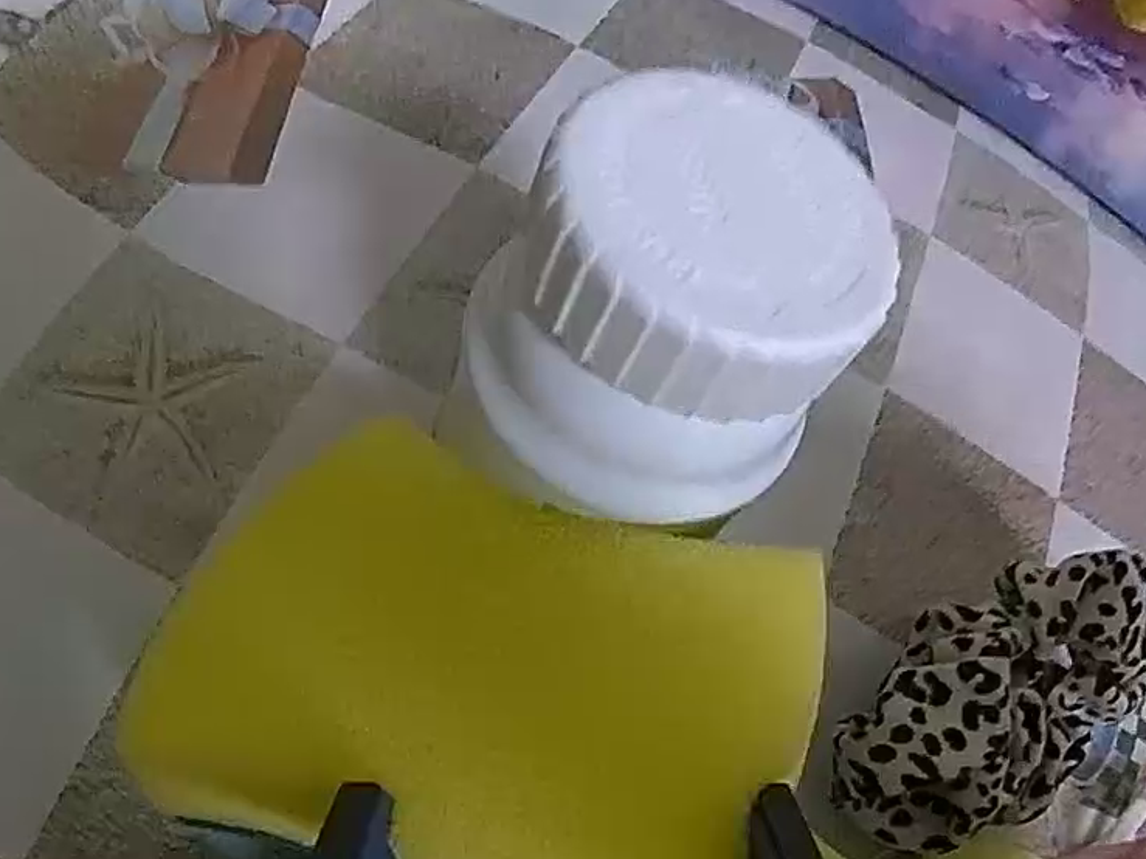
Input: Please check if the white bottle's width goes beyond 3 in. (yes/no)
Output: no
Input: Tell me the distance from the viewpoint to the yellow sponge at [573, 701].
Output: 5.0 in
Input: The cloth at [994, 701] is how far from the camera?
Output: 6.6 in
